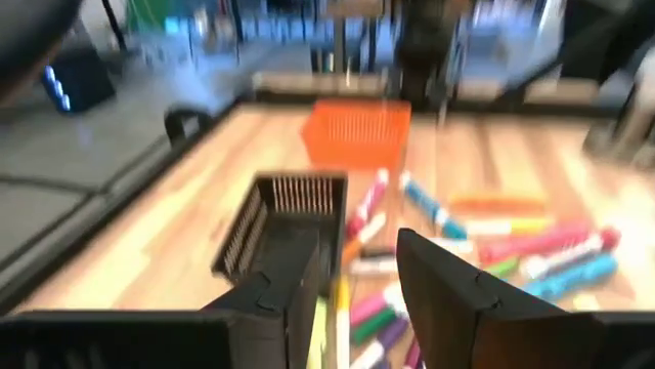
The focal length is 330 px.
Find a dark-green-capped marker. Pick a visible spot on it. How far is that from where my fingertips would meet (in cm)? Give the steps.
Where the fingertips would meet: pixel (360, 245), depth ≈ 11.0 cm
Dark-green-capped marker: pixel (383, 318), depth ≈ 29.3 cm
Forward = object depth - fingertip depth = 29.3 - 11.0 = 18.3 cm
Right of the fingertips ≈ 3.7 cm
Down from the fingertips ≈ 9.7 cm
Distance = √(forward² + right² + down²) = √(18.3² + 3.7² + 9.7²) = 21.0 cm
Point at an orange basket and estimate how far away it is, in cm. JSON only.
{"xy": [355, 131], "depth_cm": 56.4}
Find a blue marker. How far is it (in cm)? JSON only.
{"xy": [435, 211], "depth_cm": 38.9}
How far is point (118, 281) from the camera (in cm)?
34.9
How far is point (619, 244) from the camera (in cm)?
34.8
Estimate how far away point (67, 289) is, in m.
0.344
